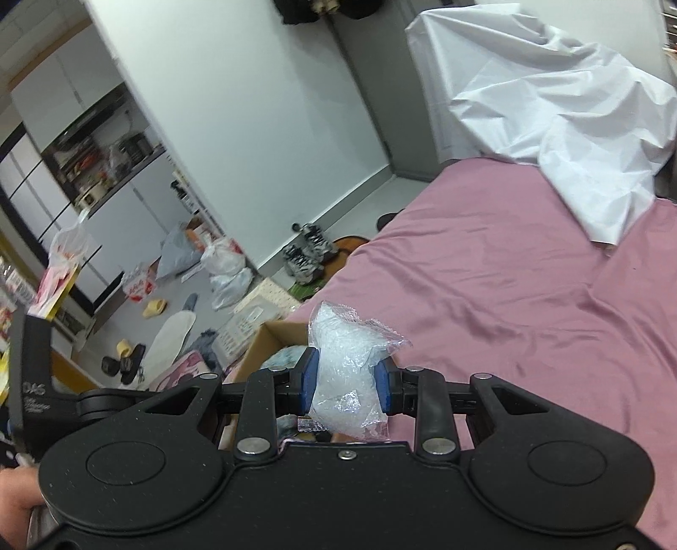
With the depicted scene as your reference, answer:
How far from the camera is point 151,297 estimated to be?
1887mm

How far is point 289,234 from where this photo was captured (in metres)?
1.48

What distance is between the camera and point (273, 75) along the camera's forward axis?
1.14 metres

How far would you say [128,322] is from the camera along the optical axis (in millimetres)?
1838

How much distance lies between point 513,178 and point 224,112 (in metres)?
1.11

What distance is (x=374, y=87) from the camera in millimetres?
1315

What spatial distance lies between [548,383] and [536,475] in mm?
280

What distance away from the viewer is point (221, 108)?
1.08 m

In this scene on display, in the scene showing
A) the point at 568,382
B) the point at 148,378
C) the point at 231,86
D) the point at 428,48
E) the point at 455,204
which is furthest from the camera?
the point at 148,378

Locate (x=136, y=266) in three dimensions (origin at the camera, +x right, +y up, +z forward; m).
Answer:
(-1.548, 0.090, 1.950)

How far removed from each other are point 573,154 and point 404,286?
0.42 metres

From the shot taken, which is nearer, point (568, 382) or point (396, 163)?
point (568, 382)

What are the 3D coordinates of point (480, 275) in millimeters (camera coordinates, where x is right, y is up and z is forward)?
(177, 4, 395)

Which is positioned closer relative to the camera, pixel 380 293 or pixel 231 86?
pixel 380 293

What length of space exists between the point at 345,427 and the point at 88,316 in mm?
3214

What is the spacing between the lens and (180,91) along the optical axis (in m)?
0.95

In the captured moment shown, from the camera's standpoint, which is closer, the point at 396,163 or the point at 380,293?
the point at 380,293

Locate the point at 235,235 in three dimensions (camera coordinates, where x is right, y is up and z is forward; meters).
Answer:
(-0.494, 0.193, 1.329)

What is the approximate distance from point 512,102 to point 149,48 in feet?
4.08

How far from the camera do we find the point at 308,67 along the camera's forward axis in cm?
120.4

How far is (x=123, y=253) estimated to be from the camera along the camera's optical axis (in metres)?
2.01

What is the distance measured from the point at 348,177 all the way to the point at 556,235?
1.29m

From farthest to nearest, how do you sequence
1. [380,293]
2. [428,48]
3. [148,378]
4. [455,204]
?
[148,378] → [428,48] → [455,204] → [380,293]
